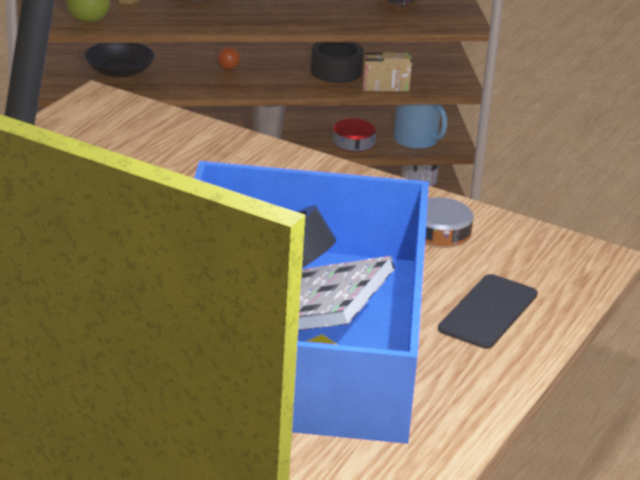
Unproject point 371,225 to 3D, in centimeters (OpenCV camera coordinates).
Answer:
(6.8, -1.9, 222.8)

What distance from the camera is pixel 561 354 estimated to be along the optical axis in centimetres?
208.7

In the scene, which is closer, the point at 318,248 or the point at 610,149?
the point at 318,248

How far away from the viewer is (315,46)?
10.788 ft

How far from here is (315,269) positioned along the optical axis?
2.053 m

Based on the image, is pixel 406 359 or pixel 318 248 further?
pixel 318 248

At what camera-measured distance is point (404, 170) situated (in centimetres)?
345.9

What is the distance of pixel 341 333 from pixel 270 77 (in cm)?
125.7

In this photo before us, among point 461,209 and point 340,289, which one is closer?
point 340,289

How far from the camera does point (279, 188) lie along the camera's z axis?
2.211 metres

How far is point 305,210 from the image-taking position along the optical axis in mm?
2061

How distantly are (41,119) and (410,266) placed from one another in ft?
2.151

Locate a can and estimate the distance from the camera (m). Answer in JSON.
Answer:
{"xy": [447, 222], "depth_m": 2.279}

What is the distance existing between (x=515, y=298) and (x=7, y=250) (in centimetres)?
95.1

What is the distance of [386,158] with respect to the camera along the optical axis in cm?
329.0

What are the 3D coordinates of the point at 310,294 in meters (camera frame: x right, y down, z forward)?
(-0.011, 0.064, 1.974)

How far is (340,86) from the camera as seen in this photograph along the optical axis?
3.252m

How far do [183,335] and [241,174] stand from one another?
0.905 m
